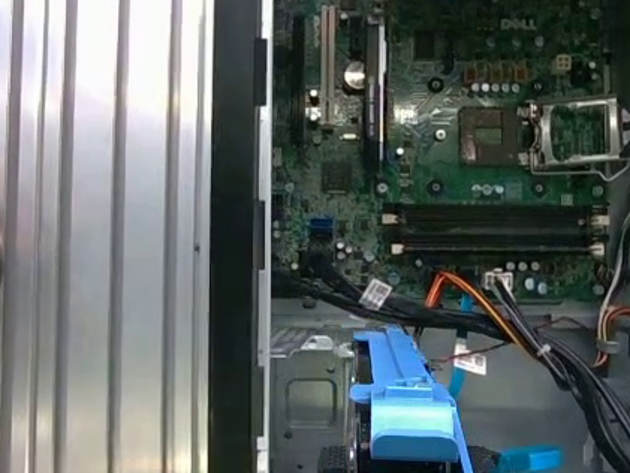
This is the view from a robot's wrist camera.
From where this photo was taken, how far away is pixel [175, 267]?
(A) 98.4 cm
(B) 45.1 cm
B
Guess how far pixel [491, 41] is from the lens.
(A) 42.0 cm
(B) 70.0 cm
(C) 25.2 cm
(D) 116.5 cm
A
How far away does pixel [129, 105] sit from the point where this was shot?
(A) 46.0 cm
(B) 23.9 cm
A
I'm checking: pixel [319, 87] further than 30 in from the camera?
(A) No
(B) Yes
A
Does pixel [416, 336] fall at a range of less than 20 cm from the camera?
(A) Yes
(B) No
B
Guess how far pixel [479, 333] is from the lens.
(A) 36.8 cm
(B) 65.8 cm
A
